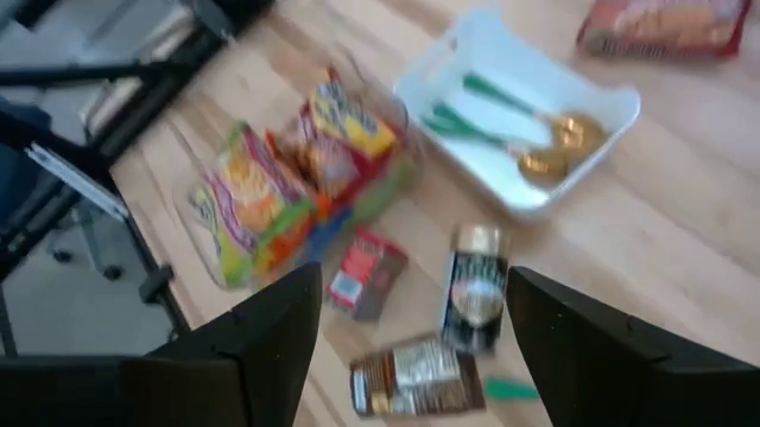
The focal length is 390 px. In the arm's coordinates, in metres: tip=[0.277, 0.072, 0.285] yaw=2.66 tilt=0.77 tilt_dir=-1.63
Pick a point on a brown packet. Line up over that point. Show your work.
Brown packet: at (416, 380)
Where the gripper would land: (504, 327)
Gap right in the picture ≈ -0.086 m
Gap up in the picture ≈ -0.049 m
Picture right, in the arm's axes = (cos(yaw), sin(yaw)) = (cos(2.66), sin(2.66)) = (-0.886, 0.463)
Picture up, in the arm's axes = (-sin(yaw), cos(yaw)) = (-0.463, -0.886)
Move = gap right × picture right + gap up × picture up = -0.086 × (-0.886, 0.463) + (-0.049) × (-0.463, -0.886) = (0.099, 0.004) m
New position = tip + move = (0.277, 0.072) + (0.099, 0.004) = (0.376, 0.076) m
Distance to move = √(0.099² + 0.004²) = 0.099 m
Lined up before moving (within 0.02 m)? 0.099 ≥ 0.02, so no
